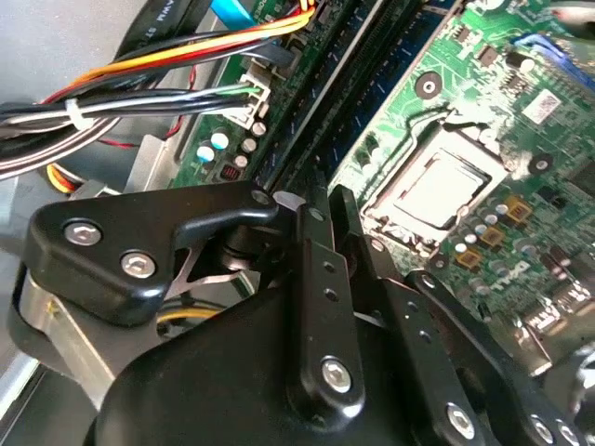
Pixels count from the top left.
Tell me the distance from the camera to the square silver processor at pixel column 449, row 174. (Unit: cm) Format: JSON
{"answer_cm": 18.0}

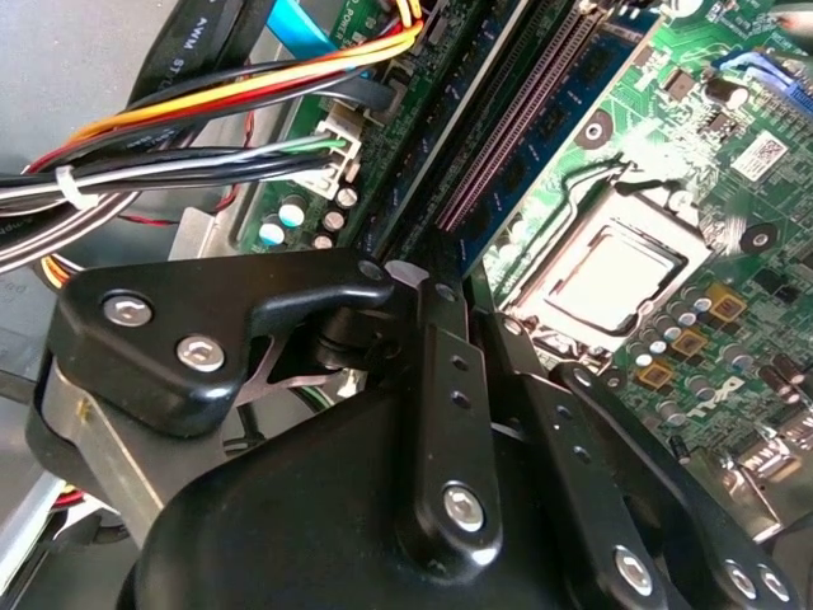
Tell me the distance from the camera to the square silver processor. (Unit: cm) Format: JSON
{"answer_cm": 16.9}

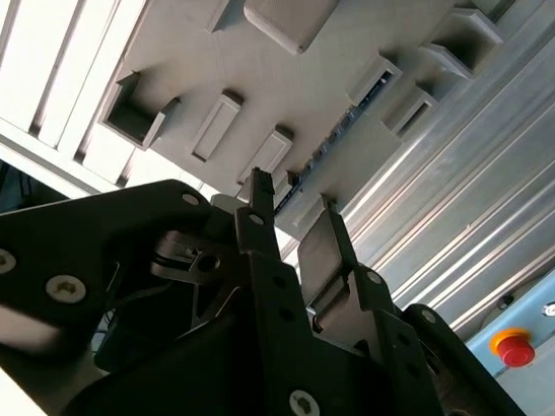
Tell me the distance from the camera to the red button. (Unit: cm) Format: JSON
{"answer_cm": 36.3}

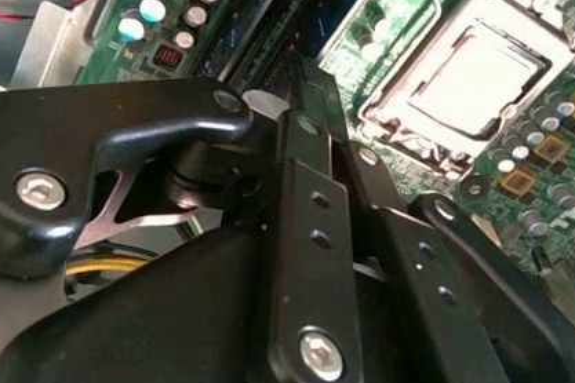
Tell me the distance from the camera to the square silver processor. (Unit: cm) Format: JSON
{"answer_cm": 18.1}

